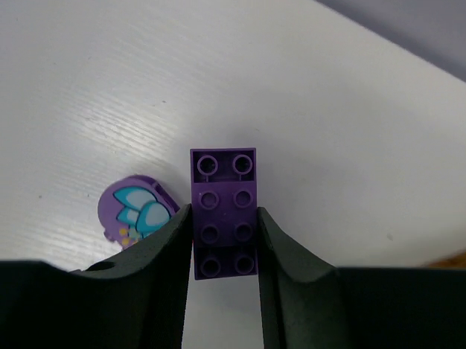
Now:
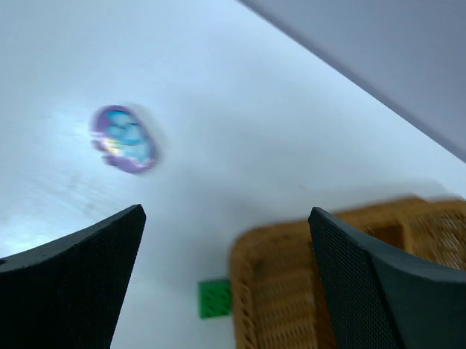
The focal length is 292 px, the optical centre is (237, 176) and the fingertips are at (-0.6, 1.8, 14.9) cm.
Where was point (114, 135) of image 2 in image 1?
[130, 221]
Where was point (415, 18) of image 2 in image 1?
out of view
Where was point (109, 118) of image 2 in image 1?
[121, 199]
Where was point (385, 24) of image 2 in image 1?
out of view
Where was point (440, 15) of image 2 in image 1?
out of view
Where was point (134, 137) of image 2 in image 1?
[157, 220]
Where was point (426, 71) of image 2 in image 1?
out of view
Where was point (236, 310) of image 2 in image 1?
out of view
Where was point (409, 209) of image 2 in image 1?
out of view
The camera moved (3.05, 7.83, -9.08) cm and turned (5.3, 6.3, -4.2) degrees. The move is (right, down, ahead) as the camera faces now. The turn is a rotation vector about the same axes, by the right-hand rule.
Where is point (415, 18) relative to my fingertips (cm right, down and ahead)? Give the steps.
In image 1: out of view, so can't triangulate
Depth ≈ 23.7 cm
Right of the camera ≈ 14.7 cm
Down from the camera ≈ -13.0 cm
From the fingertips = (right, down, depth) - fingertips = (14.7, -13.0, 23.7) - (-0.6, 1.8, 14.9) = (15.3, -14.8, 8.8) cm
Would the fingertips close on that exact spot? no
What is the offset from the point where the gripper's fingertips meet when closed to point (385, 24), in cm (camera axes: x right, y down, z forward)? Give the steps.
In image 1: out of view, so can't triangulate
Depth ≈ 25.6 cm
Right of the camera ≈ 13.2 cm
Down from the camera ≈ -13.5 cm
From the fingertips = (right, down, depth) - fingertips = (13.2, -13.5, 25.6) - (-0.6, 1.8, 14.9) = (13.8, -15.3, 10.7) cm
Would the fingertips close on that exact spot? no
